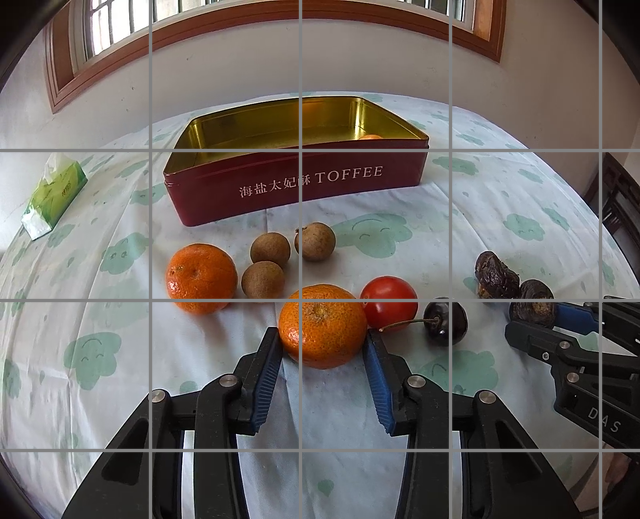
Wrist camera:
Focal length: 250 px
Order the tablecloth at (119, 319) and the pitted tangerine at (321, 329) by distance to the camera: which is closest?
pitted tangerine

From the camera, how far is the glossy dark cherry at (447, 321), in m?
0.11

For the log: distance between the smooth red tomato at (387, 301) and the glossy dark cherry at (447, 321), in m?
0.03

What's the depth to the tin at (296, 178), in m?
0.18

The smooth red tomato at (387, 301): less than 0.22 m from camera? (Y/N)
Y

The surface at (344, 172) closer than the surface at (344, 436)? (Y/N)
N

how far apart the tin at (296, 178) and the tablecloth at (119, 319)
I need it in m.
0.17

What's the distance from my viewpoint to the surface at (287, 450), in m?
0.09

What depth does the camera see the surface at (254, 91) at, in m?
0.52

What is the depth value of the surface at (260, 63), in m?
0.46

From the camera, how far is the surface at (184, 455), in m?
0.08

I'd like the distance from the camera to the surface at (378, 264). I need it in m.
0.16

